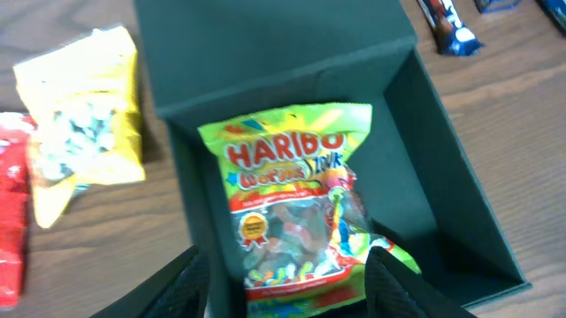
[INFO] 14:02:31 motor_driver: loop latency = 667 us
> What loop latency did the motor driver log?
The motor driver logged a loop latency of 667 us.
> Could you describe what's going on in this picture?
A dark open box sits on a wooden surface with a colorful Haribo packet inside it. More shiny packets lie around it, including a yellowish one and a red one on the left and some dark blue items at the top right. Two dark, blurry gripper tips show at the bottom edge.
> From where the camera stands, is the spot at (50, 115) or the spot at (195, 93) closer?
The spot at (195, 93) is in front.
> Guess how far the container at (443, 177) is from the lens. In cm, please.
Roughly 22.6 cm from the viewpoint.
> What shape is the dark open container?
Rectangular
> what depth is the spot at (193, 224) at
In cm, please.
Depth: 19.4 cm.
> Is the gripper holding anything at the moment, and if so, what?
It doesn't appear to be holding anything
